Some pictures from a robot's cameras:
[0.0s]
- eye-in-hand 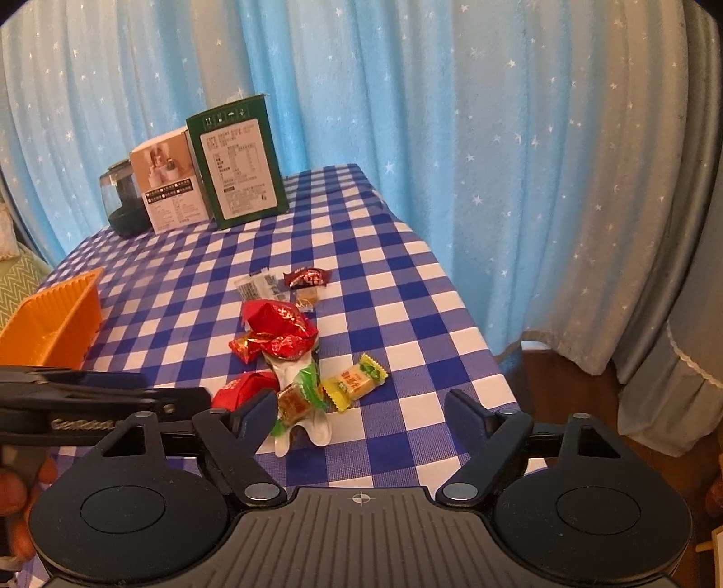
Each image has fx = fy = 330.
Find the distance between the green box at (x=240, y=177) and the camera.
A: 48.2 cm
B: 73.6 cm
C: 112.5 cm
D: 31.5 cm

A: 48.2 cm

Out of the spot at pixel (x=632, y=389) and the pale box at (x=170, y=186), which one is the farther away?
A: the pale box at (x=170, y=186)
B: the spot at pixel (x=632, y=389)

B: the spot at pixel (x=632, y=389)

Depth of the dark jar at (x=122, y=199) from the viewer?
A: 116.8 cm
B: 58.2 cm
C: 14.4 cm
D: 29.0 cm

B: 58.2 cm

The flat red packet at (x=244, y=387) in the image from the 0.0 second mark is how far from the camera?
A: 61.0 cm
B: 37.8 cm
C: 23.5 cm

C: 23.5 cm

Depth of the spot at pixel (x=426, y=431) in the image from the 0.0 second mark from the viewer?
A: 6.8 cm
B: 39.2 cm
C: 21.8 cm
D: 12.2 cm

C: 21.8 cm

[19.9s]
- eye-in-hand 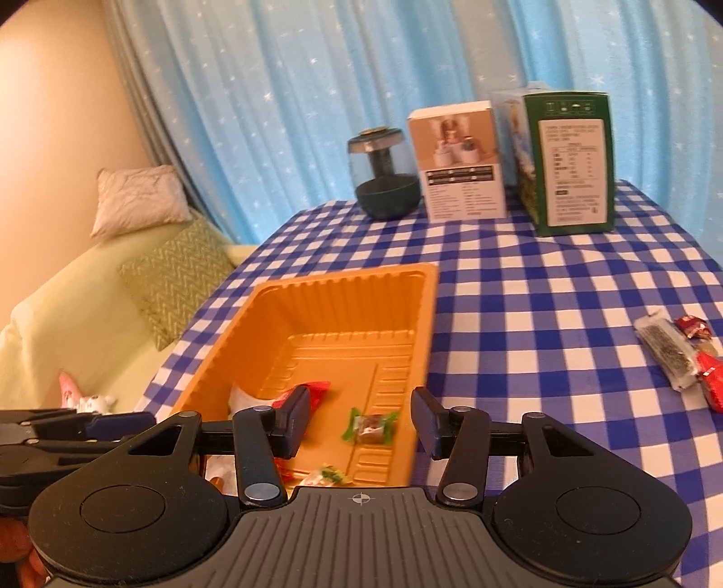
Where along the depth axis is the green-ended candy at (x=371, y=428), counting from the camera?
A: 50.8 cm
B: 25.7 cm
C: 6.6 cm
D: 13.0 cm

B: 25.7 cm

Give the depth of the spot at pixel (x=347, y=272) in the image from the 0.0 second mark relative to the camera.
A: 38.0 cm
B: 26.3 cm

A: 38.0 cm

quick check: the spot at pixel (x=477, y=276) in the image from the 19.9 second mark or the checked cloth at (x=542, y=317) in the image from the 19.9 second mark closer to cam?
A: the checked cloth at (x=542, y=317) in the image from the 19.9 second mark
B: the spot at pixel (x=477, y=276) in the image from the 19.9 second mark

A: the checked cloth at (x=542, y=317) in the image from the 19.9 second mark

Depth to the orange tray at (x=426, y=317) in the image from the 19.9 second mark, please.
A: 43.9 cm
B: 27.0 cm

B: 27.0 cm

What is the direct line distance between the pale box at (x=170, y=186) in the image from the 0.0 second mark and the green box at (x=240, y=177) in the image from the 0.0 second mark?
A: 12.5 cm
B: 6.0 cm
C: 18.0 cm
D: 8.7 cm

C: 18.0 cm

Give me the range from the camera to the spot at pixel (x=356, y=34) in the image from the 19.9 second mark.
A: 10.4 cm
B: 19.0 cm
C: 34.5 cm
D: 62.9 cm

D: 62.9 cm

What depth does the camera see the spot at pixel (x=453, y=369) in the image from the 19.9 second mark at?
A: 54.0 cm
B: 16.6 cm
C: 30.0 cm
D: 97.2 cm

C: 30.0 cm

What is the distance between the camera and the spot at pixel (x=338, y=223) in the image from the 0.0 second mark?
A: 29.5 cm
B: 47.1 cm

B: 47.1 cm

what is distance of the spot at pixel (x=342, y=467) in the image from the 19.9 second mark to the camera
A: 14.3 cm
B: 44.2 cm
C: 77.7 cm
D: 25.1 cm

D: 25.1 cm

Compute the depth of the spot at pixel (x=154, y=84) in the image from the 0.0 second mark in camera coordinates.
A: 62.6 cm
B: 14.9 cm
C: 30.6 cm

A: 62.6 cm

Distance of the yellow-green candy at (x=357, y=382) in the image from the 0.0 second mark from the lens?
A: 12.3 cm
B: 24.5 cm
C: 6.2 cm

B: 24.5 cm

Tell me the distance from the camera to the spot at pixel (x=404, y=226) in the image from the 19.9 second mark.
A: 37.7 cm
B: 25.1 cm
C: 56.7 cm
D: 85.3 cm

C: 56.7 cm

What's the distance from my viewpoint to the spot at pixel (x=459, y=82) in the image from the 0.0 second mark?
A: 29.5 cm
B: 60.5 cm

B: 60.5 cm

